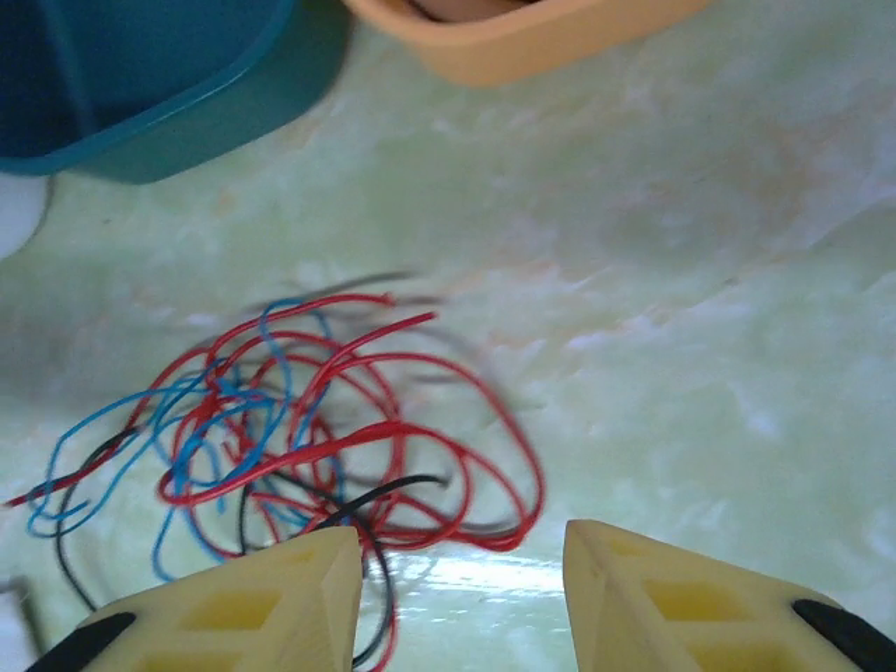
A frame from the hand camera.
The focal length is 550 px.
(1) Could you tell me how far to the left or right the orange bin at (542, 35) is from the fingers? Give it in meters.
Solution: right: 0.027 m
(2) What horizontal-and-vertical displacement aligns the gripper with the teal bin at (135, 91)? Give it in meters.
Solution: left: 0.153 m and up: 0.071 m
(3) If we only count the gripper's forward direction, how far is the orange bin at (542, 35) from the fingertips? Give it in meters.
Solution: 0.129 m
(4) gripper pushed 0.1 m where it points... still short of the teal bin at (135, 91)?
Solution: yep
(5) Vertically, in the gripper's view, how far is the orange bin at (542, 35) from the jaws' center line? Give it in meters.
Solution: up: 0.087 m
